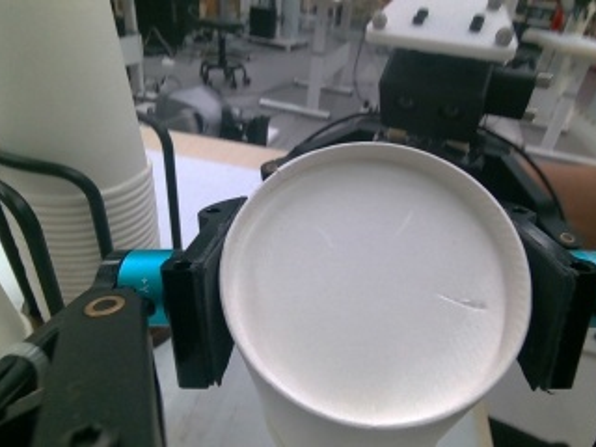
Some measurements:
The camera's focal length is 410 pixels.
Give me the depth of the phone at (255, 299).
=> I'd need a view that shows the phone, and this one doesn't.
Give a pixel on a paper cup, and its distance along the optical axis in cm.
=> (369, 289), 7.8 cm
